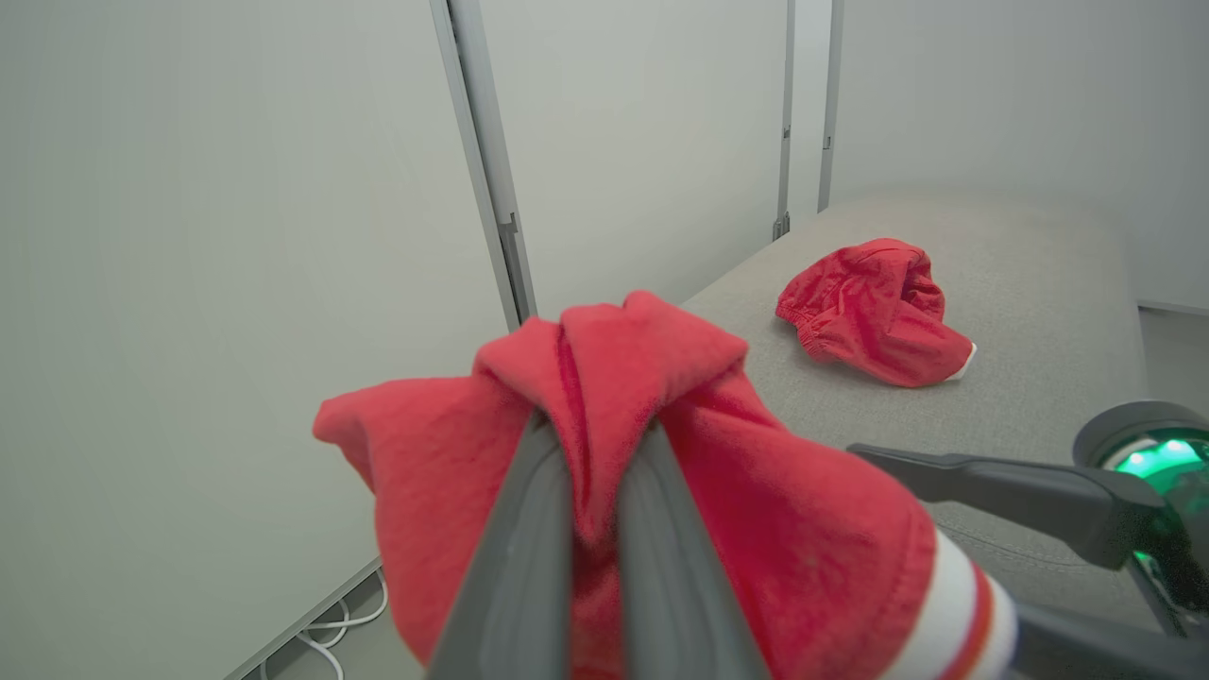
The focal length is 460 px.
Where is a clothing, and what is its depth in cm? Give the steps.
Pixel: (862, 303)
Edge pixels: (834, 252), (904, 385)
Size in pixels = sqrt((904 - 834)^2 + (385 - 252)^2) = 150 px
Real size: about 15.5 cm
Distance from the camera = focal length * real size / size in pixels = 460 * 15.5 / 150 = 47.5 cm
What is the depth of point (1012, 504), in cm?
13.2
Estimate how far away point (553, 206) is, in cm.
82.4
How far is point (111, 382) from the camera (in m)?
0.429
